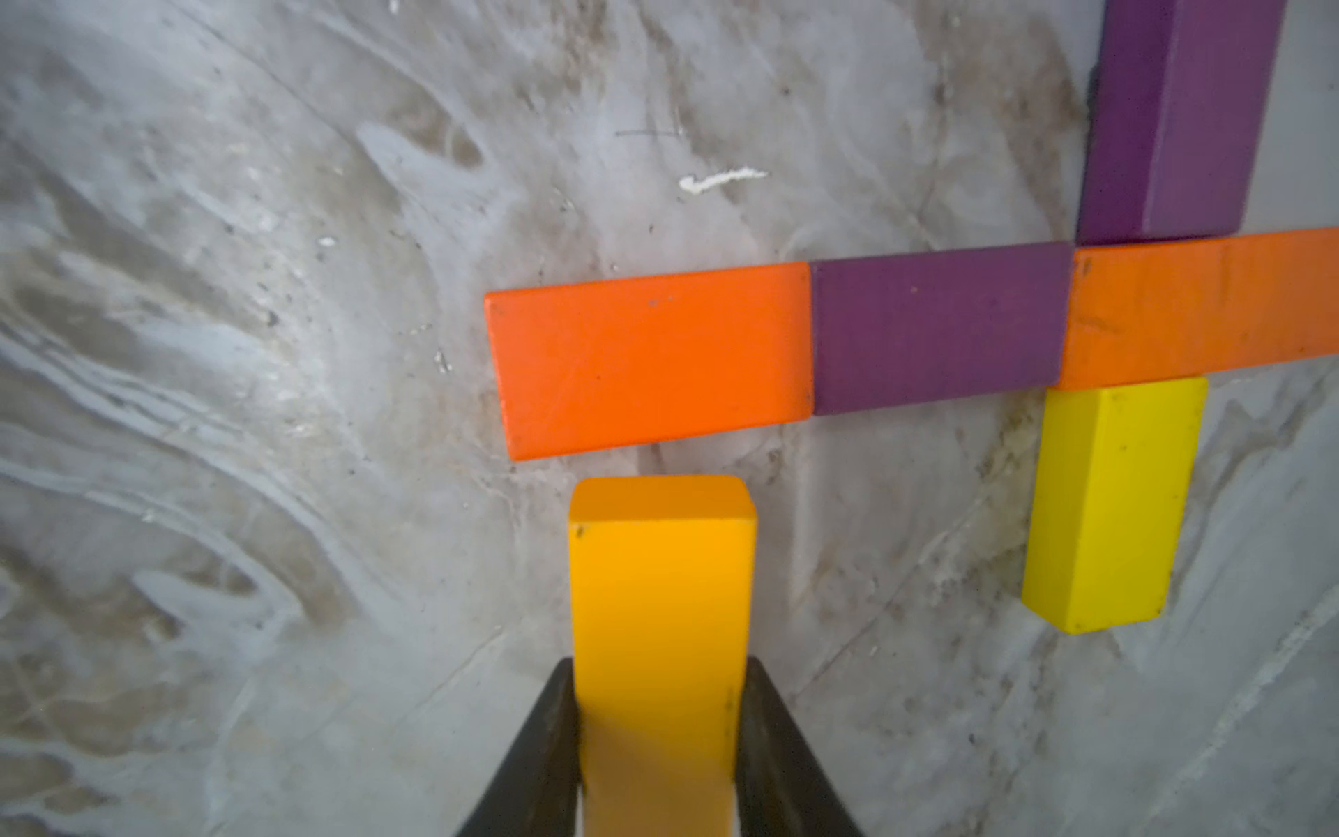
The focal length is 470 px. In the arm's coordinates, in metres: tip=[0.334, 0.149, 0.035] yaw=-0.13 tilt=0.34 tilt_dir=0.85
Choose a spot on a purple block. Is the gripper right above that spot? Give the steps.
Purple block: pixel (1181, 116)
Spot straight below the gripper: (662, 682)
Gap right in the picture: about 0.105 m
Gap up in the picture: about 0.107 m
Picture right, in the arm's axes = (cos(yaw), sin(yaw)) = (cos(-0.13), sin(-0.13)) = (0.992, -0.130)
Picture up, in the arm's axes = (-sin(yaw), cos(yaw)) = (0.130, 0.992)
Move = gap right * picture right + gap up * picture up = 0.105 * (0.992, -0.130) + 0.107 * (0.130, 0.992) = (0.118, 0.092) m
New position = tip + move = (0.334, 0.149) + (0.118, 0.092) = (0.452, 0.241) m
Distance to move = sqrt(0.118^2 + 0.092^2) = 0.150 m
Lined up (within 0.02 m)? 0.150 >= 0.02, so no
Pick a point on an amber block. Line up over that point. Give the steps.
Amber block: pixel (660, 579)
Spot straight below the gripper: (662, 682)
Gap right in the picture: about -0.004 m
Gap up in the picture: about 0.030 m
Picture right, in the arm's axes = (cos(yaw), sin(yaw)) = (cos(-0.13), sin(-0.13)) = (0.992, -0.130)
Picture up, in the arm's axes = (-sin(yaw), cos(yaw)) = (0.130, 0.992)
Move = gap right * picture right + gap up * picture up = -0.004 * (0.992, -0.130) + 0.030 * (0.130, 0.992) = (0.000, 0.030) m
New position = tip + move = (0.334, 0.149) + (0.000, 0.030) = (0.334, 0.179) m
Distance to move = sqrt(0.000^2 + 0.030^2) = 0.030 m
Lined up before moving (within 0.02 m)? 0.030 >= 0.02, so no
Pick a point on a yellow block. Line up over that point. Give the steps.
Yellow block: pixel (1116, 499)
Spot straight below the gripper: (662, 682)
Gap right in the picture: about 0.112 m
Gap up in the picture: about 0.029 m
Picture right, in the arm's axes = (cos(yaw), sin(yaw)) = (cos(-0.13), sin(-0.13)) = (0.992, -0.130)
Picture up, in the arm's axes = (-sin(yaw), cos(yaw)) = (0.130, 0.992)
Move = gap right * picture right + gap up * picture up = 0.112 * (0.992, -0.130) + 0.029 * (0.130, 0.992) = (0.115, 0.014) m
New position = tip + move = (0.334, 0.149) + (0.115, 0.014) = (0.449, 0.163) m
Distance to move = sqrt(0.115^2 + 0.014^2) = 0.116 m
Lined up before moving (within 0.02 m)? 0.116 >= 0.02, so no
